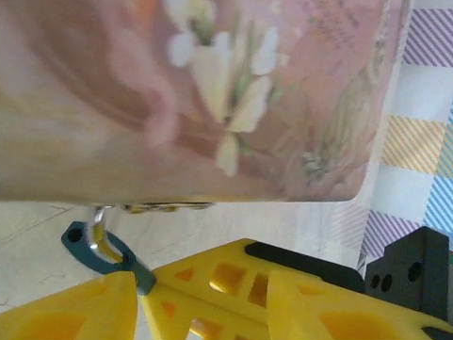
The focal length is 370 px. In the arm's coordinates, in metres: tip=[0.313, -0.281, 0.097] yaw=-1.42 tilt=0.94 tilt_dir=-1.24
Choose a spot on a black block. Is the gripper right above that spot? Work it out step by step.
Black block: pixel (416, 267)
Where the gripper would land: (33, 208)
Gap right in the image: about 0.061 m
Gap up in the image: about -0.011 m
Image right, in the arm's axes = (cos(yaw), sin(yaw)) = (cos(-1.42), sin(-1.42)) = (0.150, -0.989)
Image up, in the arm's axes = (-sin(yaw), cos(yaw)) = (0.989, 0.150)
Move = gap right * image right + gap up * image up = 0.061 * (0.150, -0.989) + (-0.011) * (0.989, 0.150) = (-0.002, -0.062) m
New position = tip + move = (0.313, -0.281) + (-0.002, -0.062) = (0.311, -0.343) m
Length of the move = sqrt((-0.002)^2 + (-0.062)^2) = 0.062 m
Lined up (within 0.02 m)? 0.062 >= 0.02, so no
